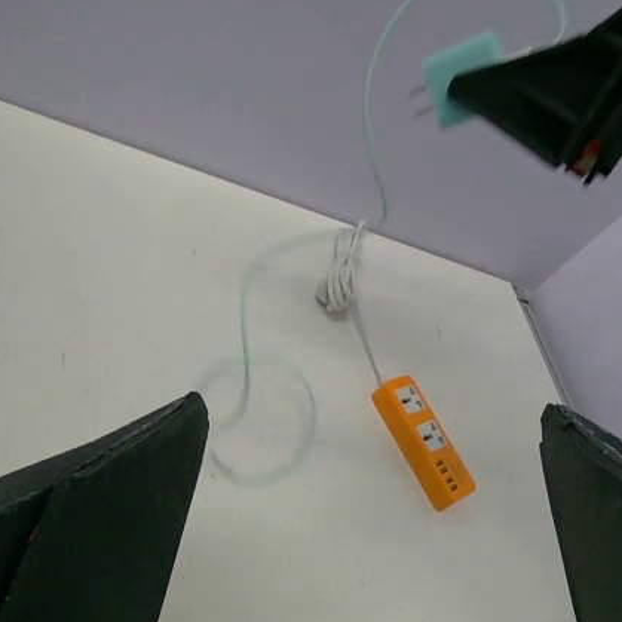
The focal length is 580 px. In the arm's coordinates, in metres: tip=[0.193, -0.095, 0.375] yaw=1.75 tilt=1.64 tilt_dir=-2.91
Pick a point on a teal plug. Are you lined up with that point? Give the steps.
Teal plug: pixel (478, 51)
Spot straight below the gripper: below the picture
Gap right in the picture ≈ 0.035 m
Gap up in the picture ≈ 0.249 m
Picture right, in the arm's axes = (cos(yaw), sin(yaw)) = (cos(1.75), sin(1.75)) = (-0.178, 0.984)
Picture up, in the arm's axes = (-sin(yaw), cos(yaw)) = (-0.984, -0.178)
Move = gap right × picture right + gap up × picture up = 0.035 × (-0.178, 0.984) + 0.249 × (-0.984, -0.178) = (-0.251, -0.010) m
Target = tip + move = (0.193, -0.095) + (-0.251, -0.010) = (-0.058, -0.105) m
Distance to move = √((-0.251)² + (-0.010)²) = 0.251 m
Lined up (within 0.02 m)? 0.251 ≥ 0.02, so no
